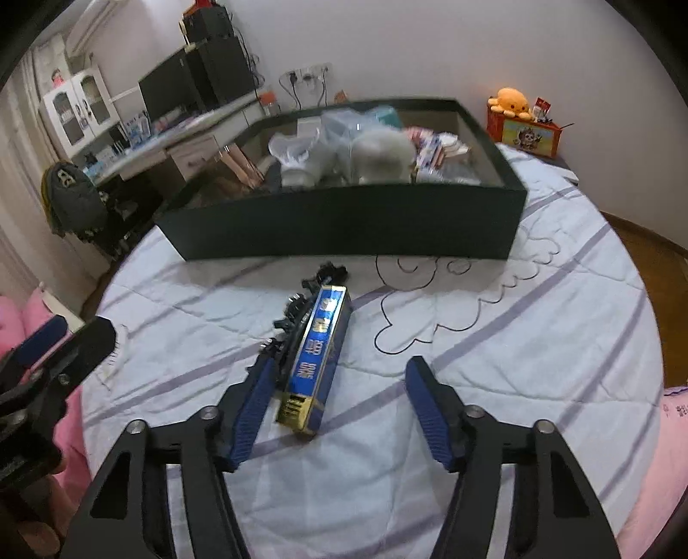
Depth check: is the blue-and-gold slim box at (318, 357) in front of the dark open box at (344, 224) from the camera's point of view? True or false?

true

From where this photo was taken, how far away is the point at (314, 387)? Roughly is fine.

Roughly 12 centimetres.

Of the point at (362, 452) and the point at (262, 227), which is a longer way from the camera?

the point at (262, 227)

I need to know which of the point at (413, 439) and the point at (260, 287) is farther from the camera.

The point at (260, 287) is the farther one.

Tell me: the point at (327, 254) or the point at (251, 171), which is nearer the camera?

That's the point at (327, 254).

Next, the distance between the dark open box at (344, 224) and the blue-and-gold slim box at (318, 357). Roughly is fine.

That's roughly 8 centimetres.

